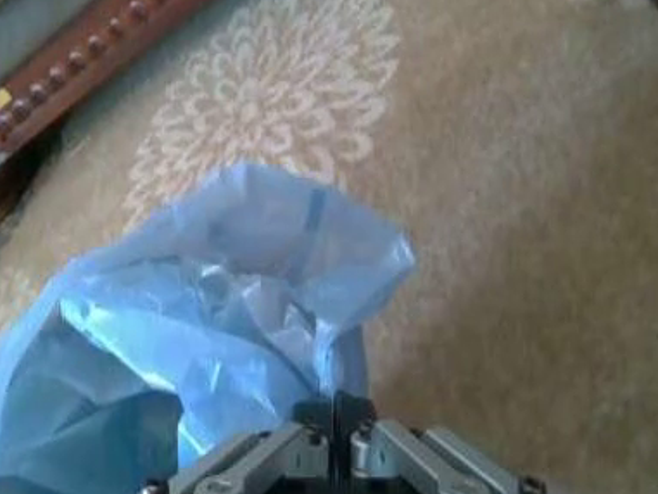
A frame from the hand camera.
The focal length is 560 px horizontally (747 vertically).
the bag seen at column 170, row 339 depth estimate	9.5 in
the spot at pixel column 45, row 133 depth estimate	42.7 in
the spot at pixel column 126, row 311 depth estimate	10.0 in
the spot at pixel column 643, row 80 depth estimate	21.2 in
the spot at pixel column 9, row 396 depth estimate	10.3 in
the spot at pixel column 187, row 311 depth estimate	9.6 in
